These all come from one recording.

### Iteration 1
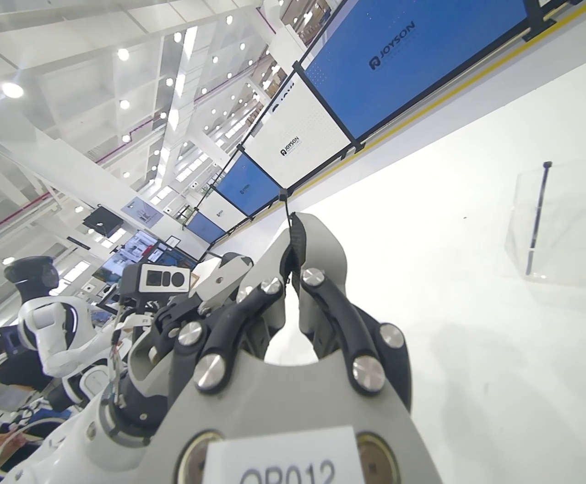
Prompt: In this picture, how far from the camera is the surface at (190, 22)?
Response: 457 cm

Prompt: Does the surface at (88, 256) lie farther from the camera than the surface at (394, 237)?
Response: yep

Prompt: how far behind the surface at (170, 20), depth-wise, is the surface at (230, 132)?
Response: 189 cm


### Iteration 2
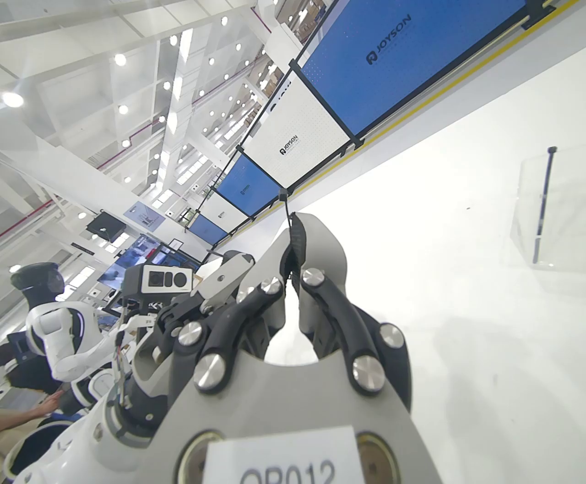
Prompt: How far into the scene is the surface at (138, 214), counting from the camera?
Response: 486 cm

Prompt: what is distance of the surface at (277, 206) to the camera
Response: 331 cm

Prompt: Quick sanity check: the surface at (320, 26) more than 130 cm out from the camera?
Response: yep

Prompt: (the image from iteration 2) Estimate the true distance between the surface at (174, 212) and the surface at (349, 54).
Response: 645 cm


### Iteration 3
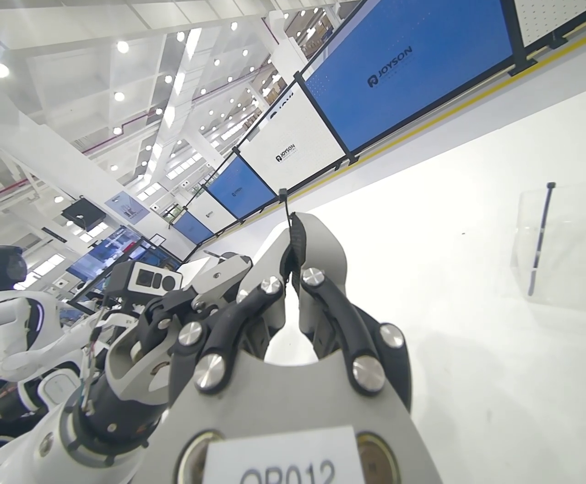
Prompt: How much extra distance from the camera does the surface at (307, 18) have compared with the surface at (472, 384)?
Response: 627 cm

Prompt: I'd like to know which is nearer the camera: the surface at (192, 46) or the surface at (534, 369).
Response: the surface at (534, 369)

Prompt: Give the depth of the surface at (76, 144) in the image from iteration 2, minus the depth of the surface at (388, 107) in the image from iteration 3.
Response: 297 cm


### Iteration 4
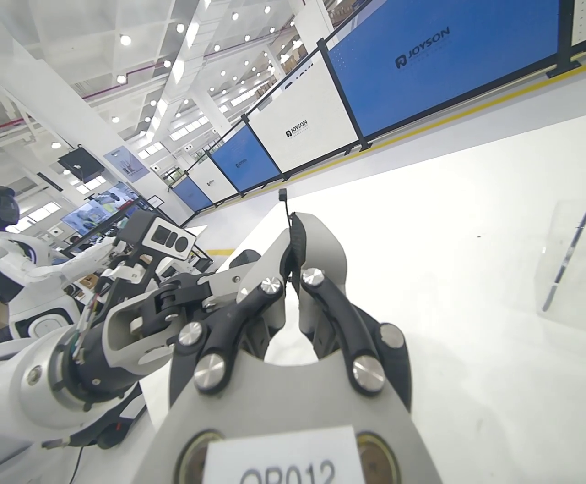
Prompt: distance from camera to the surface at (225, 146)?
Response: 326 cm

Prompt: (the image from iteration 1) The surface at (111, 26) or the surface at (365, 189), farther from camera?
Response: the surface at (111, 26)


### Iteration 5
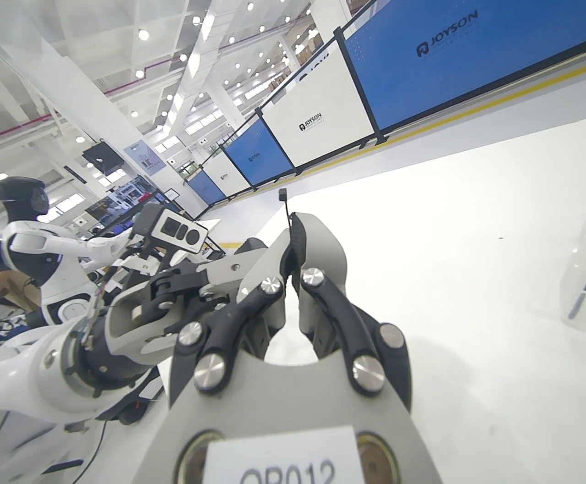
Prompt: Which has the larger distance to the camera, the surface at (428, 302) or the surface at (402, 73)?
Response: the surface at (402, 73)

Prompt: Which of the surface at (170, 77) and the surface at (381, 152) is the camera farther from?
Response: the surface at (170, 77)

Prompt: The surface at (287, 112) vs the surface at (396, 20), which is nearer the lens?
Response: the surface at (396, 20)


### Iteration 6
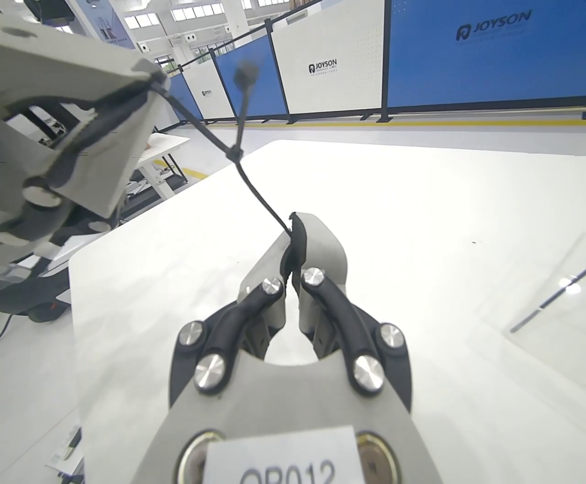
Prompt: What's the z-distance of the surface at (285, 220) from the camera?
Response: 32 cm

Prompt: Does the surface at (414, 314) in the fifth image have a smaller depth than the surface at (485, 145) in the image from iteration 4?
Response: yep

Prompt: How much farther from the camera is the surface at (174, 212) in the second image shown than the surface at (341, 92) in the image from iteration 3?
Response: 450 cm

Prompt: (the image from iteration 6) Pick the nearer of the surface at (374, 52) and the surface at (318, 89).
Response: the surface at (374, 52)

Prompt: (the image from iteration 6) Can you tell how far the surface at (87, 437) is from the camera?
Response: 16 cm

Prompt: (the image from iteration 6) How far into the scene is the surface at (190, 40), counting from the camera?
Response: 418 cm

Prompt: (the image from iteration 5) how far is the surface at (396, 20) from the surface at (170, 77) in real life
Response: 602 cm

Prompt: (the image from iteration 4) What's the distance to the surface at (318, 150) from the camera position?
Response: 262 cm

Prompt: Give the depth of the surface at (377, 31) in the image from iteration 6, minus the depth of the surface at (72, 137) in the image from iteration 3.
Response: -328 cm

